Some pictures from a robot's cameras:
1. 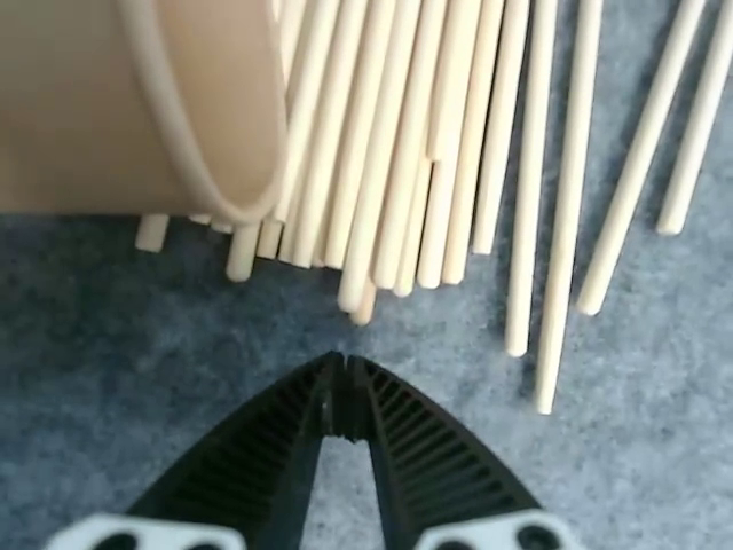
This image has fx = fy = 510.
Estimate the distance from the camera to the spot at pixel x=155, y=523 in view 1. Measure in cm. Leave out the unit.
7
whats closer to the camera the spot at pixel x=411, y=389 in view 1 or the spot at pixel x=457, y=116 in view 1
spot at pixel x=411, y=389 in view 1
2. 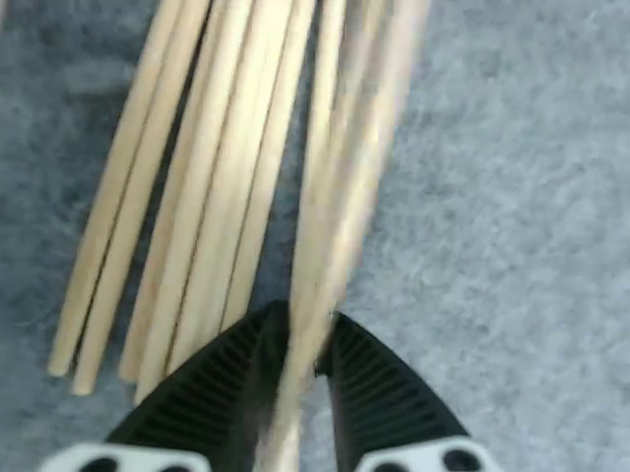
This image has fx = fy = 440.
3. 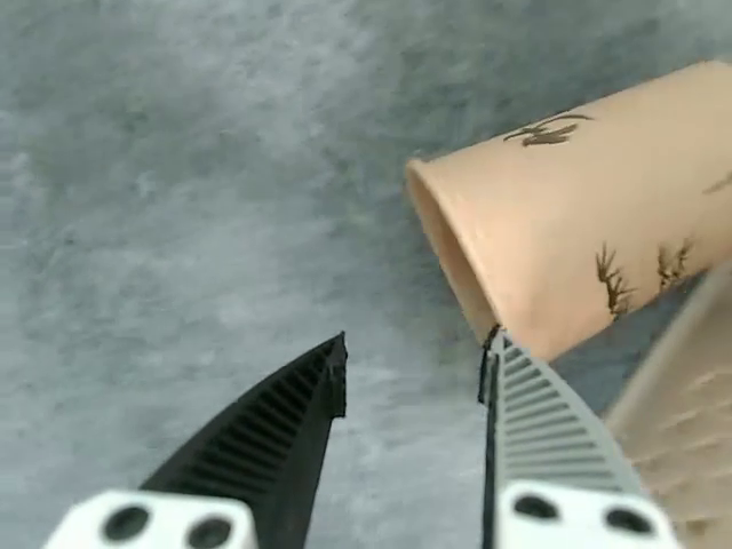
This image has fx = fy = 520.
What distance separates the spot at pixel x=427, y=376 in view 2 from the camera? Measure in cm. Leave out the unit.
12
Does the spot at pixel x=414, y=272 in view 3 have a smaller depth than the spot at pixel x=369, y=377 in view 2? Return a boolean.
False
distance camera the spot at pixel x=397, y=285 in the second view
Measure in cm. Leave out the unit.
12
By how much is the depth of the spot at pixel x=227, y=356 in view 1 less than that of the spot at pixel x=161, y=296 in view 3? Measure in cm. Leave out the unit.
6
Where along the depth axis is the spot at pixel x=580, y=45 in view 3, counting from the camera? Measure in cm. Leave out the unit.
17
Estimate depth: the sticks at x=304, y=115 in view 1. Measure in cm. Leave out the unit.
13
